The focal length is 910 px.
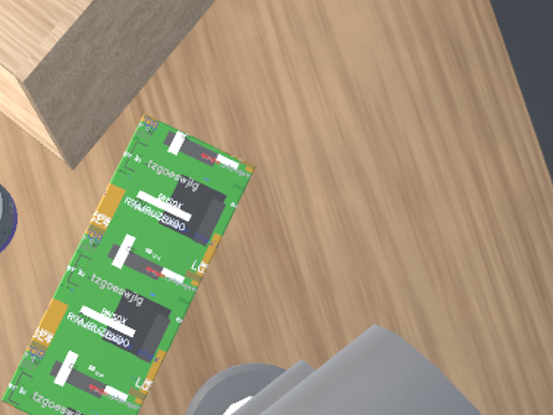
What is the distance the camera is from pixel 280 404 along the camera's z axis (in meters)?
0.252

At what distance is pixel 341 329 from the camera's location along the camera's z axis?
661mm

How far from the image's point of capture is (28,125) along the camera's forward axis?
25.62 inches

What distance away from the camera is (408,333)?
2.185 ft

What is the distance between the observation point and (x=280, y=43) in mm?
688

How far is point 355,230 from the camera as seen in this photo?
0.673 metres

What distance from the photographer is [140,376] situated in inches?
16.88

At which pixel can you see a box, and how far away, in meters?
(128,285), 0.435 meters

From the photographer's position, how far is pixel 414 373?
23.3 centimetres
